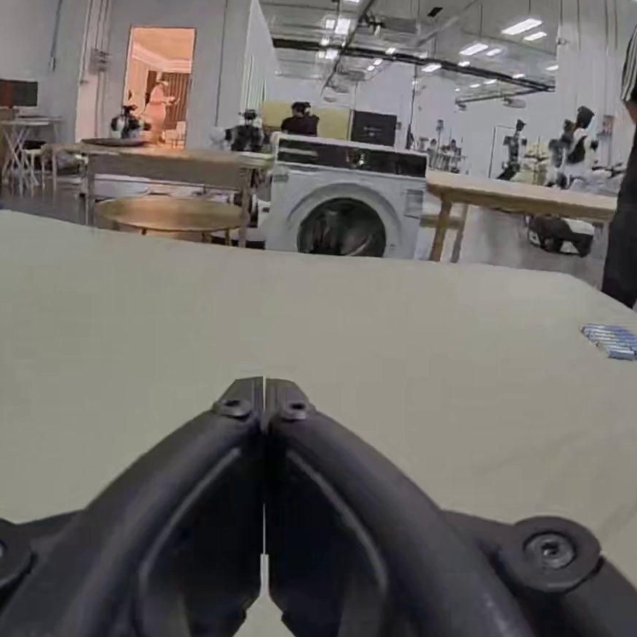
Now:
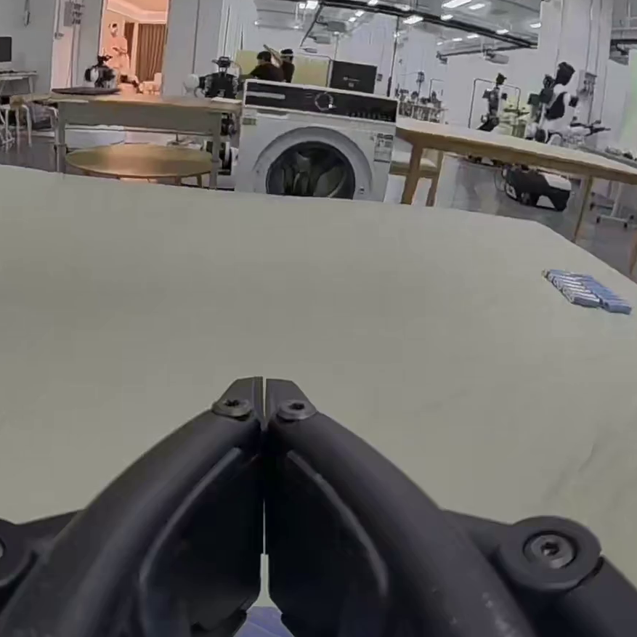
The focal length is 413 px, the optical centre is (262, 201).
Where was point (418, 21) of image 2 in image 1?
[436, 68]
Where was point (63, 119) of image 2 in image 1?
[92, 169]
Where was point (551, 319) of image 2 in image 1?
[590, 375]
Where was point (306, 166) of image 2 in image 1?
[334, 221]
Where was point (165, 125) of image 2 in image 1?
[193, 178]
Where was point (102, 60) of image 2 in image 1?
[128, 110]
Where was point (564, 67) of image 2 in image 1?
[583, 111]
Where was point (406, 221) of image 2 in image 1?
[442, 280]
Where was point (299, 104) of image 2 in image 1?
[331, 161]
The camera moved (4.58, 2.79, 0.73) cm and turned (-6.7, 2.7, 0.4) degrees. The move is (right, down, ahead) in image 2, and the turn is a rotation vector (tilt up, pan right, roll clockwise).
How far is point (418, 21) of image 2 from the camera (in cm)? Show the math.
Match in image 1: (436, 68)
Lens distortion: too large to triangulate
Estimated depth: about 717.7 cm
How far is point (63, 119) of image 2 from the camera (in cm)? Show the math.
Match in image 1: (92, 169)
Lens distortion: too large to triangulate
Estimated depth: about 166.0 cm
